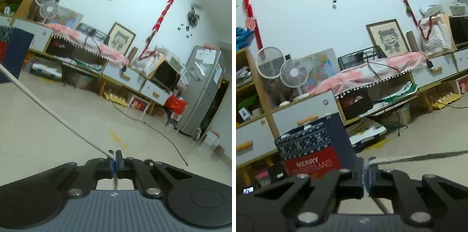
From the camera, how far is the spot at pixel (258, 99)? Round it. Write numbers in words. one hundred five centimetres
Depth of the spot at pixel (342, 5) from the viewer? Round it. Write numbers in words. one hundred forty-one centimetres
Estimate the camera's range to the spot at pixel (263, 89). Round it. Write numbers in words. one hundred seventeen centimetres
